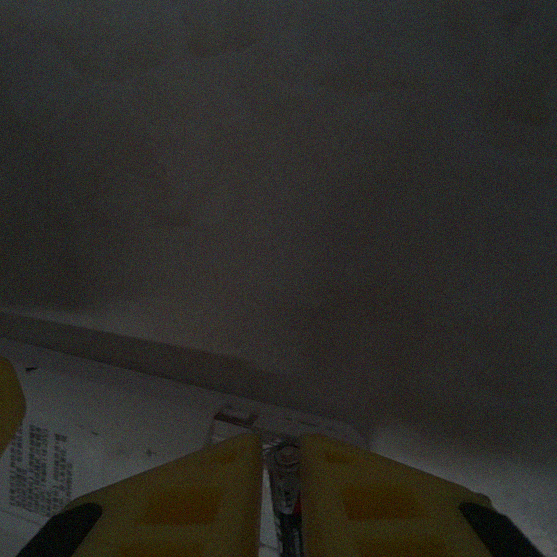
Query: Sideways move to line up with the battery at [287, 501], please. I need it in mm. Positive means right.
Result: +1
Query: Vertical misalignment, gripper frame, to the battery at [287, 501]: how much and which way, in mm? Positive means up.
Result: -12
